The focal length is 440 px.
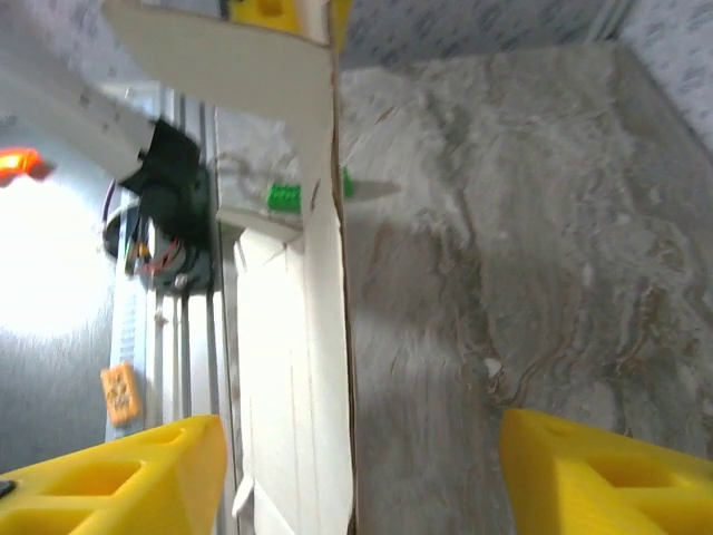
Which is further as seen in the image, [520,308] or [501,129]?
[501,129]

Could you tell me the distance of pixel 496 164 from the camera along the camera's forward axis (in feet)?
2.07

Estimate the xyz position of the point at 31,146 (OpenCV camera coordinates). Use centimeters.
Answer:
(-48.7, -18.1, 64.2)

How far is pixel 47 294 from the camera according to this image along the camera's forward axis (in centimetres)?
52.9

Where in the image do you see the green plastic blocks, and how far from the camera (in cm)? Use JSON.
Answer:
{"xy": [286, 196], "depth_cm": 57.2}

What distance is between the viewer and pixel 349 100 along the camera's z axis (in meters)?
0.69

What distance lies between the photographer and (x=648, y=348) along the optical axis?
19.77 inches

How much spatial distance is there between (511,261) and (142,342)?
46.0cm

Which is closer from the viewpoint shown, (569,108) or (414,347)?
(414,347)

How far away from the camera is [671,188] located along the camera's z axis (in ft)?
2.01

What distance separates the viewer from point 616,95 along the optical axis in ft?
2.31

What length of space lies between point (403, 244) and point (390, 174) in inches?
4.63

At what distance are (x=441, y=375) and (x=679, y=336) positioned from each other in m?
0.29

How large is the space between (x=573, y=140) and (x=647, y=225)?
0.548ft

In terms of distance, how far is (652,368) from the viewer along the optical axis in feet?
1.61

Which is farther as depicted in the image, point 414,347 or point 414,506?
point 414,347

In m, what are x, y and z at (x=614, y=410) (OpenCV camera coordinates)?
(0.279, 0.155, 0.468)

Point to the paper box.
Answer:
(291,324)

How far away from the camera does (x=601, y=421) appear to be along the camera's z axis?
46.3 centimetres
